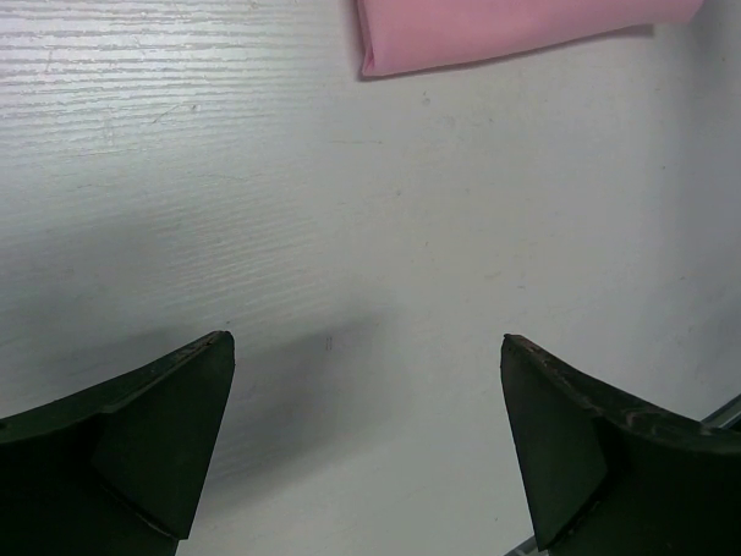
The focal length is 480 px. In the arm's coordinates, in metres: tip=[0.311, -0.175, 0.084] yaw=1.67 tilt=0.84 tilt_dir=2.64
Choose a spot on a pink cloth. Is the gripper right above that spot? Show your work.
Pink cloth: pixel (413, 29)
Spot straight below the gripper: (282, 297)
Gap right in the image: about 0.054 m
Gap up in the image: about 0.111 m
Image right, in the arm's axes = (cos(yaw), sin(yaw)) = (cos(1.67), sin(1.67)) = (-0.099, 0.995)
Image up, in the arm's axes = (-sin(yaw), cos(yaw)) = (-0.995, -0.099)
Move = gap right * image right + gap up * image up = 0.054 * (-0.099, 0.995) + 0.111 * (-0.995, -0.099) = (-0.116, 0.043) m
Target = tip + move = (0.311, -0.175) + (-0.116, 0.043) = (0.195, -0.132) m
Distance to move = sqrt((-0.116)^2 + 0.043^2) = 0.124 m
Lined up (within 0.02 m)? 0.124 >= 0.02, so no
